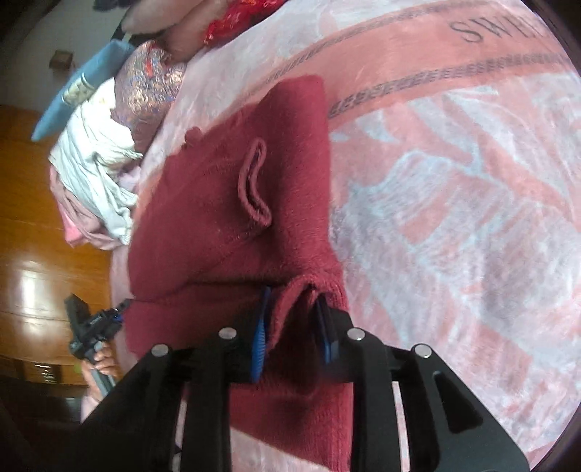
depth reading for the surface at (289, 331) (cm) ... 12.6
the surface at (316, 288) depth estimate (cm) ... 12.3
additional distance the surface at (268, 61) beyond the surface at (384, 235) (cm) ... 11.1
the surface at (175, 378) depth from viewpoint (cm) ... 6.2
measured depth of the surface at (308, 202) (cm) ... 14.3
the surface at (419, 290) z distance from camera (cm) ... 11.4
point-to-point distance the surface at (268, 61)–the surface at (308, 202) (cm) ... 25.2
